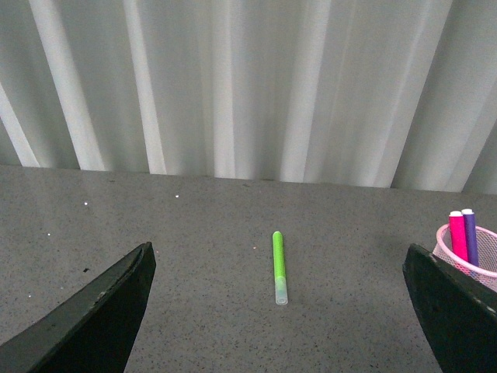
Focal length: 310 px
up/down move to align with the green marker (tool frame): Down by 251 mm
